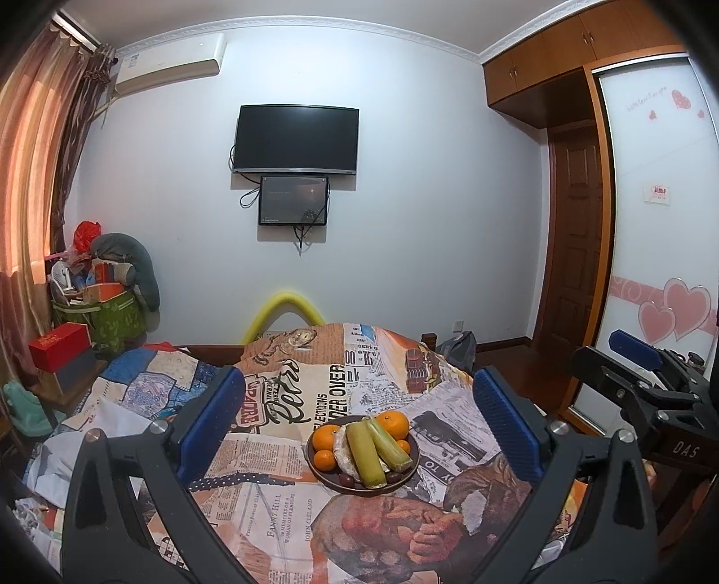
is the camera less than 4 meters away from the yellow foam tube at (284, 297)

Yes

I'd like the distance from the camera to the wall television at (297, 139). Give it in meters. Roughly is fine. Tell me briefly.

Roughly 1.39 meters from the viewpoint.

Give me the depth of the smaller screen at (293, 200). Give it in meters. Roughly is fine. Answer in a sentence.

The smaller screen at (293, 200) sits about 1.47 meters away.

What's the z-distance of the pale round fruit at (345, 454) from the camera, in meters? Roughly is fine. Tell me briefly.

Maybe 0.37 meters.

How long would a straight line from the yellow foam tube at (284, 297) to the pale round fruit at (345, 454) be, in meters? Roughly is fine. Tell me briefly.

Estimated: 1.34 meters.

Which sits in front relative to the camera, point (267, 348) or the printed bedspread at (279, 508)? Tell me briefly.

the printed bedspread at (279, 508)

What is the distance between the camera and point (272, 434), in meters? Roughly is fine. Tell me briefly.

0.44 meters from the camera.

